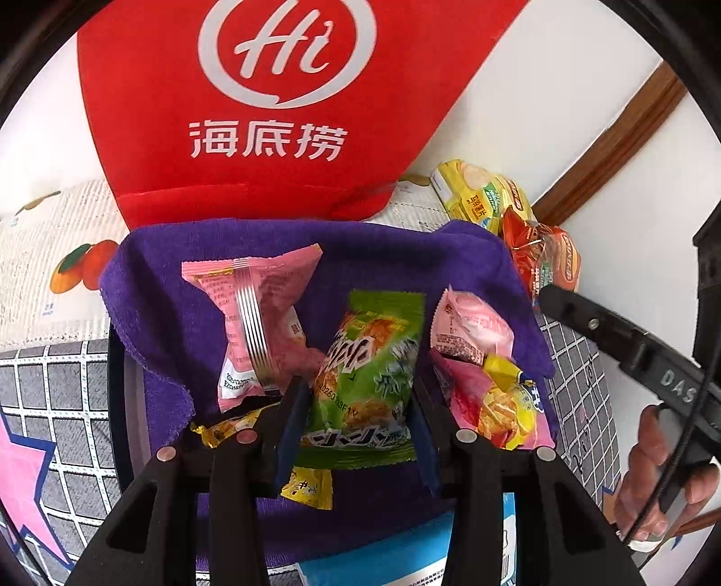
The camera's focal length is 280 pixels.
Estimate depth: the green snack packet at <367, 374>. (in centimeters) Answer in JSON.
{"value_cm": 9.6}

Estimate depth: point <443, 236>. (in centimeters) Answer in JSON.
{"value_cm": 23.5}

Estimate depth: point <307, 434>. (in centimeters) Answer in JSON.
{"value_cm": 9.9}

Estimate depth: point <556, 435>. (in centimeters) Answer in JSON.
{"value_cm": 19.5}

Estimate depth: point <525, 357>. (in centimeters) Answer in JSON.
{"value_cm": 22.1}

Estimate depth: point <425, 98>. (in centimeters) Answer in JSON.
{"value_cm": 12.6}

